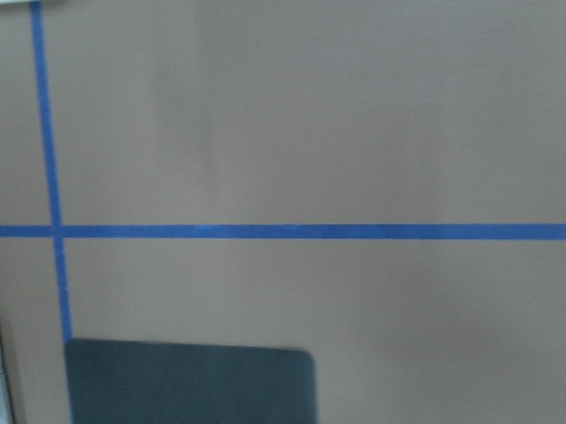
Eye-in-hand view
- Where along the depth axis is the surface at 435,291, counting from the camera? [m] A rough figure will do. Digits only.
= 0.26
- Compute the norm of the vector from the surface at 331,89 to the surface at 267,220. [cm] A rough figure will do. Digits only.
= 10
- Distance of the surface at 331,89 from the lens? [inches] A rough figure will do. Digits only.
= 10
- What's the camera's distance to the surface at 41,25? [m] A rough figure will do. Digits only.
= 0.30
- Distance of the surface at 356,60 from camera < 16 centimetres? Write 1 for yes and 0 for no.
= 0
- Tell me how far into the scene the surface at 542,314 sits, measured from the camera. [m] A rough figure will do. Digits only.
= 0.25
